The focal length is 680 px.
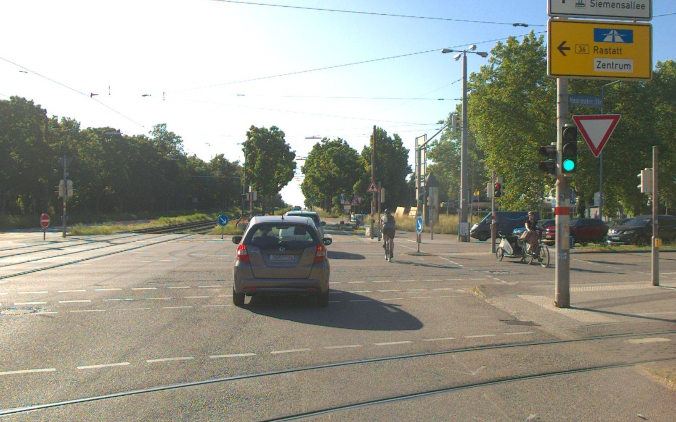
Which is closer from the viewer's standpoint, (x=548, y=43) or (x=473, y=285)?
(x=548, y=43)

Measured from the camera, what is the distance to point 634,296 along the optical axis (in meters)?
14.2

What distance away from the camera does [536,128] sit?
66.0 meters

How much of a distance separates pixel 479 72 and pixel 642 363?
55614 millimetres

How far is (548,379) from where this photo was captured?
6763mm

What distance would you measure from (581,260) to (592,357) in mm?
18180

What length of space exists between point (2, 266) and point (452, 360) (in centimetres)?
1713

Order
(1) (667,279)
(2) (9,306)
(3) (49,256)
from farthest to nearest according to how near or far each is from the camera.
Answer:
(3) (49,256) > (1) (667,279) > (2) (9,306)

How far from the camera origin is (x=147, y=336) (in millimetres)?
8973

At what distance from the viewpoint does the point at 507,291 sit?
14.6 metres

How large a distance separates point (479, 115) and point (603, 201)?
1268cm

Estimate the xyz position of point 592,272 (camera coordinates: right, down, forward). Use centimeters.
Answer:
(773, 177, 2054)

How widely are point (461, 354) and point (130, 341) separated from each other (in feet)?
13.5

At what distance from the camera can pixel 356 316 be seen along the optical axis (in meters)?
11.0

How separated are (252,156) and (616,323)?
2192 inches

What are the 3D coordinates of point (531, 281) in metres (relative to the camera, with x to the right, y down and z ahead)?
(4.94, 1.72, 17.24)

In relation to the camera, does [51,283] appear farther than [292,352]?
Yes

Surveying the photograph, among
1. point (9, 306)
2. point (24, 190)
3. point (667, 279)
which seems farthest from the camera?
point (24, 190)

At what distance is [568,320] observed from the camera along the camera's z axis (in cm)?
1082

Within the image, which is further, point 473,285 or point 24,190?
point 24,190

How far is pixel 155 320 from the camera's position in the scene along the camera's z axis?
10379 mm

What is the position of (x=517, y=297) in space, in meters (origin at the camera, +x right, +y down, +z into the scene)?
(3.68, 1.70, 13.88)

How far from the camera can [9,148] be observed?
65.8 m
